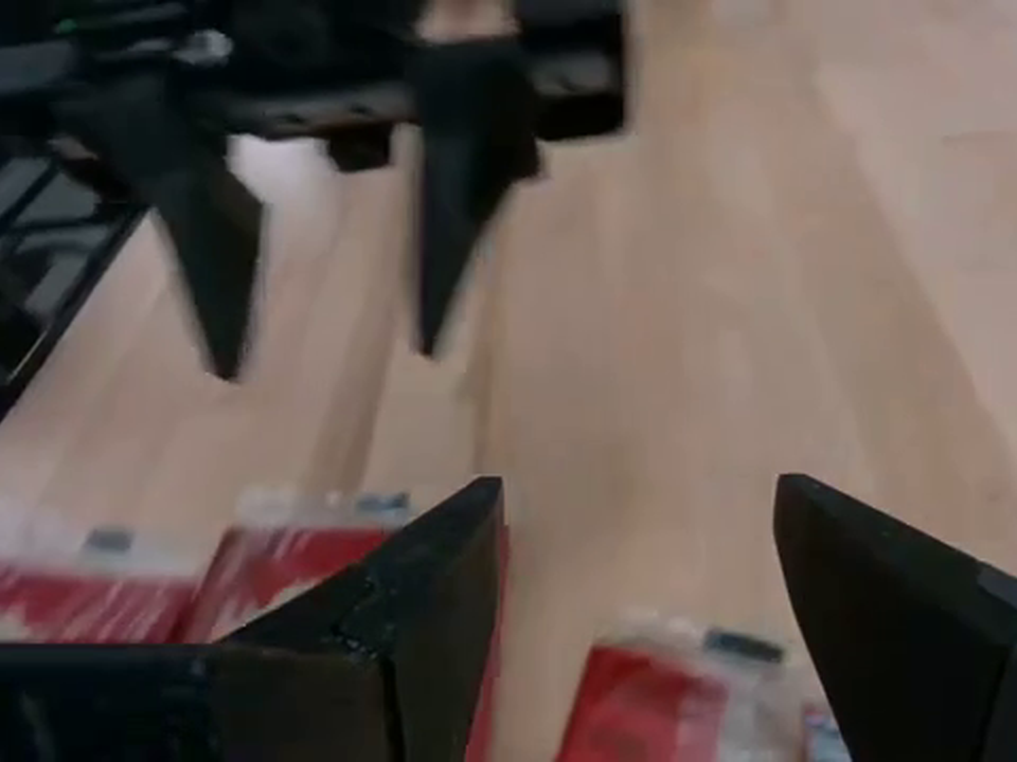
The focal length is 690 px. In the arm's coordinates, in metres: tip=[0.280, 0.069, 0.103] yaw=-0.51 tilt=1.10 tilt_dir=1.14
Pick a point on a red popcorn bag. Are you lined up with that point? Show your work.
Red popcorn bag: at (32, 581)
Going straight down, the gripper lands at: (672, 704)
Error right in the image ≈ -0.215 m
Error up in the image ≈ 0.048 m
Image right, in the arm's axes = (cos(yaw), sin(yaw)) = (cos(-0.51), sin(-0.51)) = (0.873, -0.488)
Image up, in the arm's axes = (-sin(yaw), cos(yaw)) = (0.488, 0.873)
Move = error right × image right + error up × image up = -0.215 × (0.873, -0.488) + 0.048 × (0.488, 0.873) = (-0.164, 0.147) m
Target = tip + move = (0.280, 0.069) + (-0.164, 0.147) = (0.116, 0.216) m
Length of the move = √((-0.164)² + 0.147²) = 0.220 m
Lined up (within 0.02 m)? 0.220 ≥ 0.02, so no
